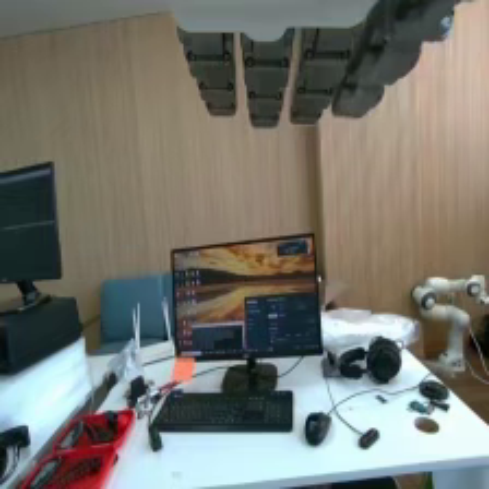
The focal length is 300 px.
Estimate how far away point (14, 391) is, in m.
0.959
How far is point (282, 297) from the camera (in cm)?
106.2
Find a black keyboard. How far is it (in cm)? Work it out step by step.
Location: (180, 411)
Edge pixels: (160, 411), (291, 411)
Apparent span = 291 - 160 = 131 px
True span ≈ 42.5 cm
Depth = focal length × true span / apparent span = 300 × 42.5 / 131 = 97.3 cm
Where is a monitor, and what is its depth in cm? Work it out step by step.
Location: (249, 302)
Edge pixels: (176, 312), (317, 299)
Apparent span = √((317 - 176)² + (312 - 299)²) = 142 px
True span ≈ 51.9 cm
Depth = focal length × true span / apparent span = 300 × 51.9 / 142 = 109.6 cm
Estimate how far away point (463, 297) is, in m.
2.635
